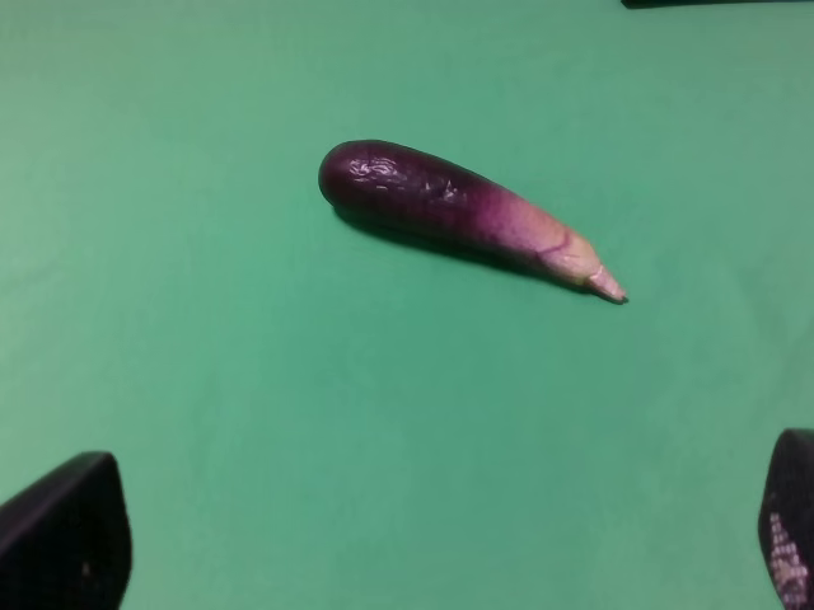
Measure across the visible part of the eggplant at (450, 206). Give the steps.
Actual span ≈ 15.3 cm
Endpoints: (319, 168), (593, 249)
Span in pixels = √((593 − 319)² + (249 − 168)²) = 286 px
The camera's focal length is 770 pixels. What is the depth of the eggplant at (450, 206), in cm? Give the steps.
Depth = focal length × actual span / span in pixels = 770 × 15.3 / 286 = 41.2 cm
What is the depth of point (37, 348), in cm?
41.5
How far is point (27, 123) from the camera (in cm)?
50.3
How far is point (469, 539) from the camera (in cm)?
35.3
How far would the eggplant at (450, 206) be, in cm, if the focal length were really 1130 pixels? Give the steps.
Depth = focal length × actual span / span in pixels = 1130 × 15.3 / 286 = 60.5 cm
